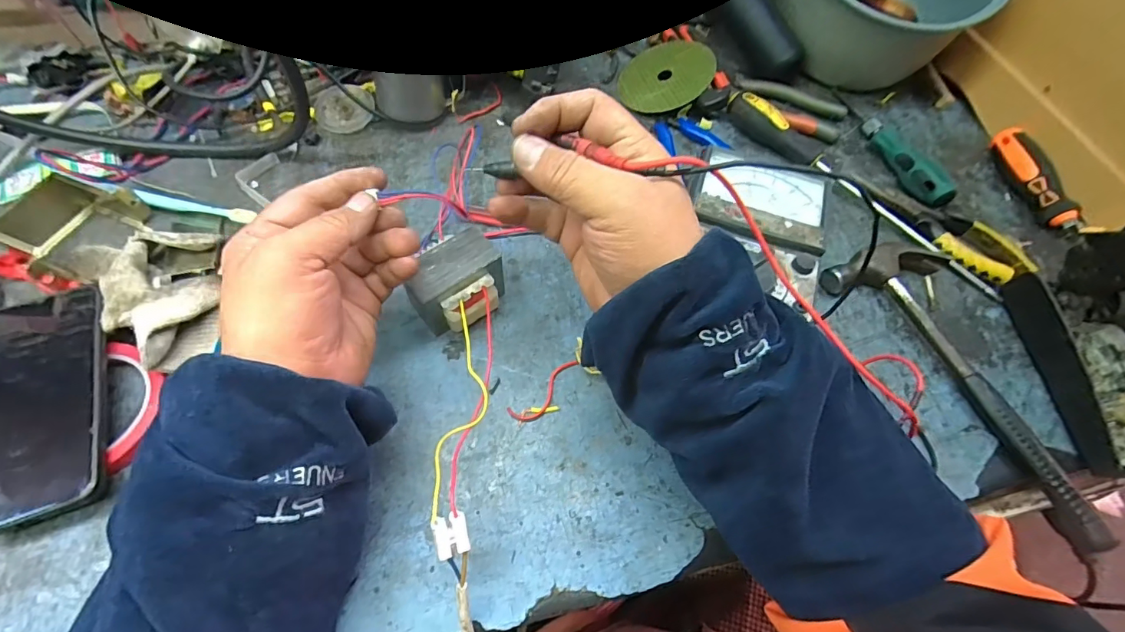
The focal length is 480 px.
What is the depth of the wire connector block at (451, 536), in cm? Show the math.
Opposite edges: (450, 512), (459, 555)
Real size ≈ 2.4 cm
Apparent size = √((459 - 450)² + (555 - 512)²) = 44 px
Distance = focal length × real size / apparent size = 480 × 2.4 / 44 = 26.2 cm
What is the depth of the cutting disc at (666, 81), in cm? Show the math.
Opposite edges: (619, 100), (713, 52)
Real size ≈ 11.4 cm
Apparent size = √((713 - 619)² + (100 - 52)²) = 106 px
Distance = focal length × real size / apparent size = 480 × 11.4 / 106 = 51.6 cm
